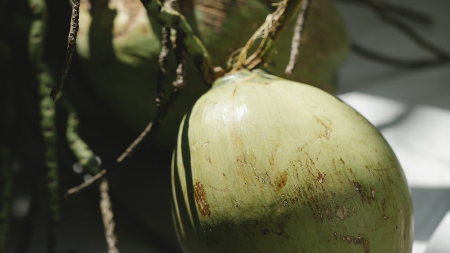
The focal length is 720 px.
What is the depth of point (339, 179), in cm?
51.6
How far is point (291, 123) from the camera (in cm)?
53.0
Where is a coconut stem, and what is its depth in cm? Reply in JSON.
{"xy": [157, 118], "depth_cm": 58.1}
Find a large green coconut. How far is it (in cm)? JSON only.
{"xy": [285, 174], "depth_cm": 51.5}
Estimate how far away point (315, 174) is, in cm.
51.5
